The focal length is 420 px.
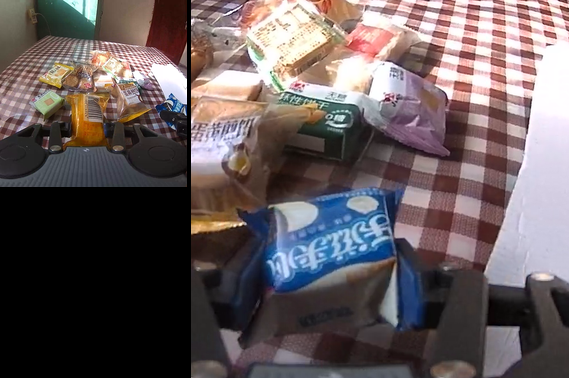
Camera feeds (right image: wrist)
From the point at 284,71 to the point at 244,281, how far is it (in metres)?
0.205

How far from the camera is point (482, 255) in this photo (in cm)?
21.4

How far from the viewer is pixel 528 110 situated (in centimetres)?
31.5

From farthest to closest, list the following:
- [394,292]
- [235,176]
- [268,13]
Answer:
[268,13], [235,176], [394,292]

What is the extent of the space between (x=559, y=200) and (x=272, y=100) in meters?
0.194

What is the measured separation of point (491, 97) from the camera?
12.61 inches

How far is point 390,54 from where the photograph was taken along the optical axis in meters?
0.313

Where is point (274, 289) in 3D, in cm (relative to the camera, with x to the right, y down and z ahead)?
(-2.9, 2.9, 11.4)

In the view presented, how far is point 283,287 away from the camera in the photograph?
11.4 centimetres

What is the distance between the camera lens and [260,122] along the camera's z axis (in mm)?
199

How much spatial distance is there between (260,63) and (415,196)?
0.473 ft

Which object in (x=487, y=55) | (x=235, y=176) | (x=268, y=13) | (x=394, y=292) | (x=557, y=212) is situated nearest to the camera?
(x=394, y=292)

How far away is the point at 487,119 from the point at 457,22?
0.169 m

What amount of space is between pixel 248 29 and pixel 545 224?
254mm

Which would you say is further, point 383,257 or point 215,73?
point 215,73

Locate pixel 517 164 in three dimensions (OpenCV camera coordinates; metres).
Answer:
(0.090, -0.015, 0.266)

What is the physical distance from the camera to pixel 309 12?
288 mm

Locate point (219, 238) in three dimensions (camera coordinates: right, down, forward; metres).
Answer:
(-0.080, 0.026, 0.200)

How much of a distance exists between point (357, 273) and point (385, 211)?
0.085ft

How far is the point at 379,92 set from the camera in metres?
0.250

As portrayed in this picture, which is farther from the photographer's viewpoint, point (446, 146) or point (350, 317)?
point (446, 146)

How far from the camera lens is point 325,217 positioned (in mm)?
134

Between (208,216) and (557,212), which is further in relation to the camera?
(557,212)
